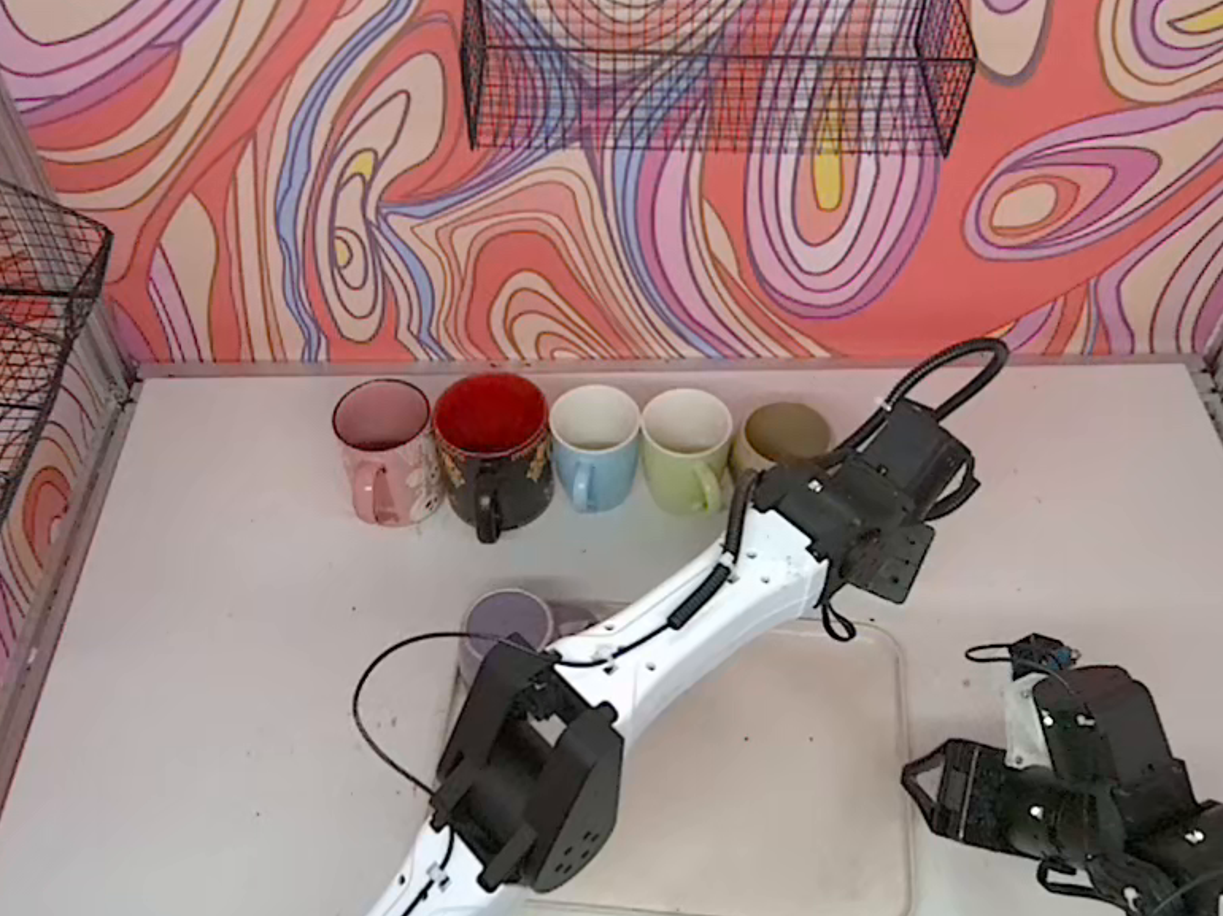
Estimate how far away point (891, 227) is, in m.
1.150
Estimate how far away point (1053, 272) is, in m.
1.189
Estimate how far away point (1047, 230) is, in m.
1.155
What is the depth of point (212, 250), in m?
1.154
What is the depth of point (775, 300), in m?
1.219
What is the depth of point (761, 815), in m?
0.924
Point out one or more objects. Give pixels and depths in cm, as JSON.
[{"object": "pink mug", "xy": [381, 431], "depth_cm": 106.4}, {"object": "green mug", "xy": [686, 451], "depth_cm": 102.8}, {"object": "black skull mug", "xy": [494, 448], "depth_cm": 102.0}, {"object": "beige ceramic teapot", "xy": [761, 432], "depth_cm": 109.2}, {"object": "purple mug", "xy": [505, 613], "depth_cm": 94.0}, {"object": "beige plastic tray", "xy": [772, 791], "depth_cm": 91.7}]
